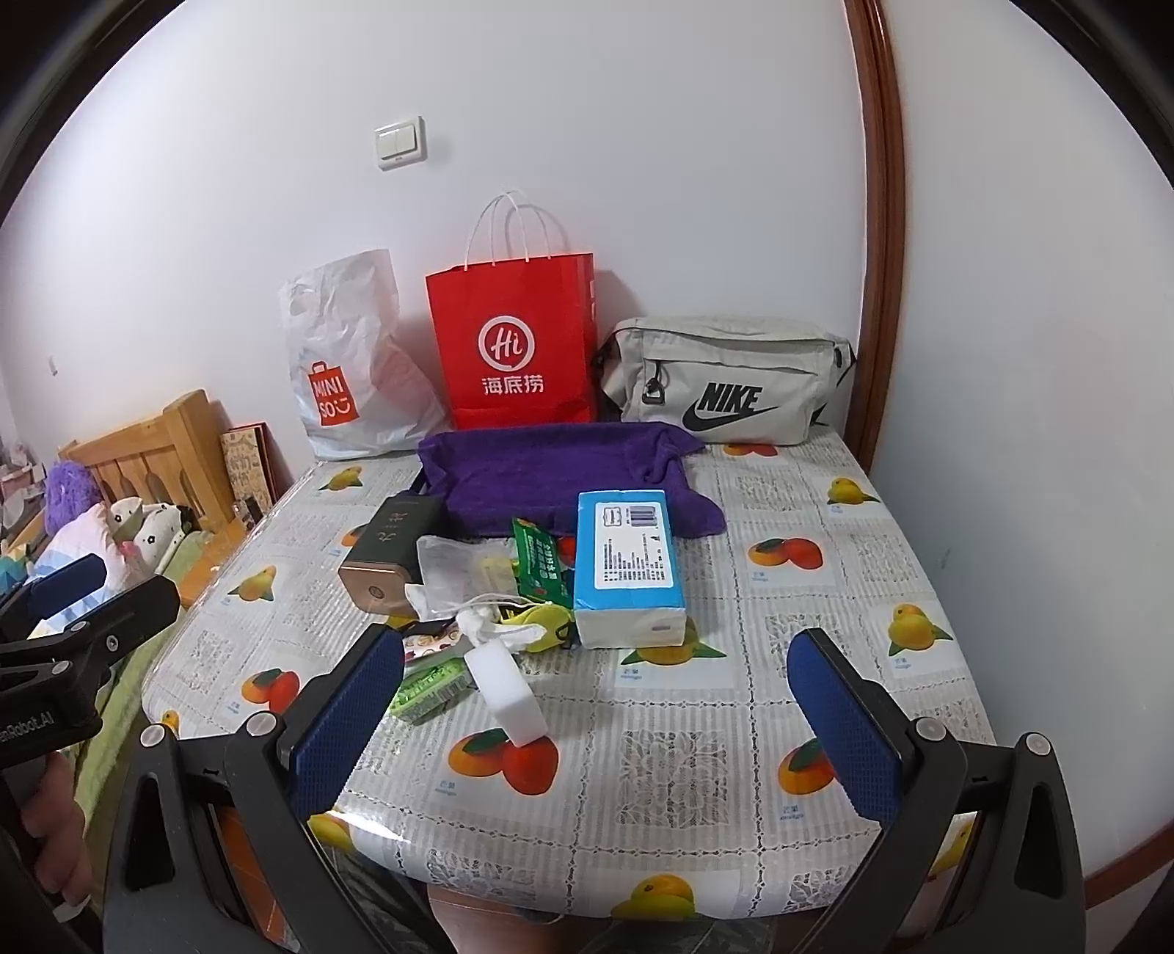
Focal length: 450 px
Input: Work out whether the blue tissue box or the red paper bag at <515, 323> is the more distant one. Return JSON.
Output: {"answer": "red paper bag"}
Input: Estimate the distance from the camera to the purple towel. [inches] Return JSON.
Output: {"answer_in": 23.7}
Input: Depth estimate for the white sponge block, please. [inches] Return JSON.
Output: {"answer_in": 10.4}
